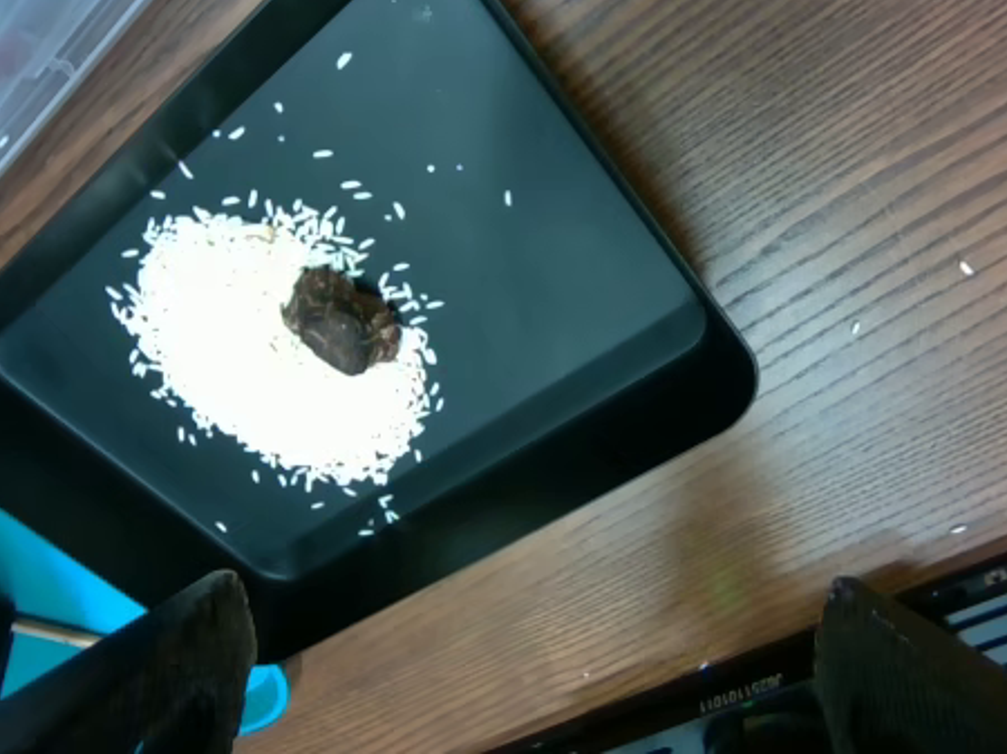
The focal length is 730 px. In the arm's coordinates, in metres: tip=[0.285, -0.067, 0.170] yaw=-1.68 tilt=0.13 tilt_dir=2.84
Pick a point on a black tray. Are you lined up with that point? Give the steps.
Black tray: at (594, 370)
Spot straight below the gripper: (547, 177)
Offset right in the image ≈ 0.020 m
Offset up in the image ≈ -0.077 m
Image right, in the arm's axes = (cos(yaw), sin(yaw)) = (cos(-1.68), sin(-1.68)) = (-0.109, -0.994)
Image up, in the arm's axes = (-sin(yaw), cos(yaw)) = (0.994, -0.109)
Move = offset right · image right + offset up · image up = 0.020 · (-0.109, -0.994) + (-0.077) · (0.994, -0.109) = (-0.079, -0.011) m
Goal = tip + move = (0.285, -0.067) + (-0.079, -0.011) = (0.206, -0.078) m
Distance to move = √((-0.079)² + (-0.011)²) = 0.080 m
Lined up (within 0.02 m)? 0.080 ≥ 0.02, so no
